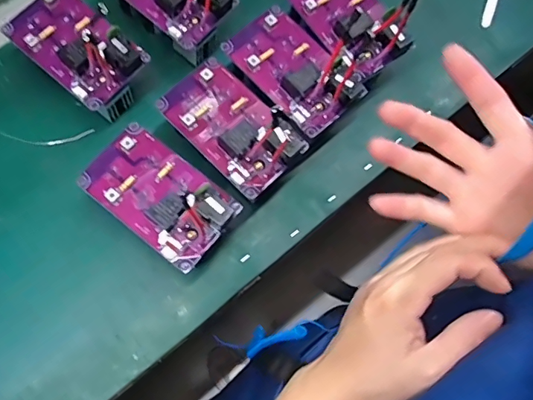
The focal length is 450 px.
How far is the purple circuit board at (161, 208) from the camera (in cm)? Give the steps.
Endpoints: (105, 149), (216, 242)
True size: about 13.6 cm
Size in pixels = sqrt((216 - 105)^2 + (242 - 149)^2) = 145 px
Distance = focal length * true size / size in pixels = 450 * 13.6 / 145 = 42.2 cm
